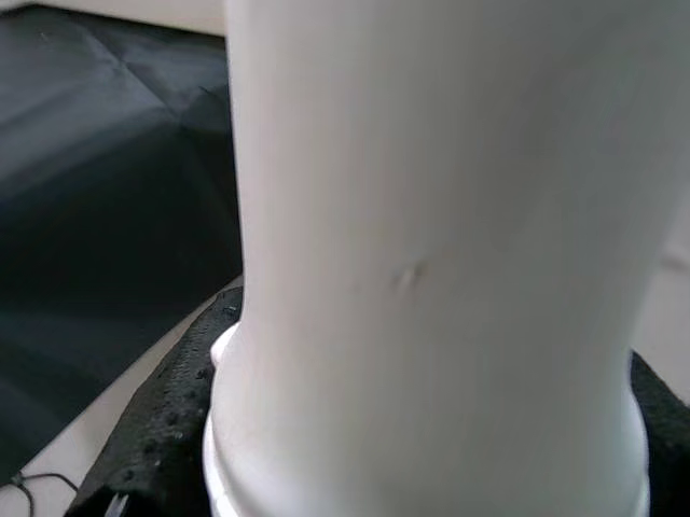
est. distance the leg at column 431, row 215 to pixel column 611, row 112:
1.2 inches.
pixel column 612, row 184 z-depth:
2.8 inches.
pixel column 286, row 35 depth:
2.7 inches.
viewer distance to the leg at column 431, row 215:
2.3 inches.
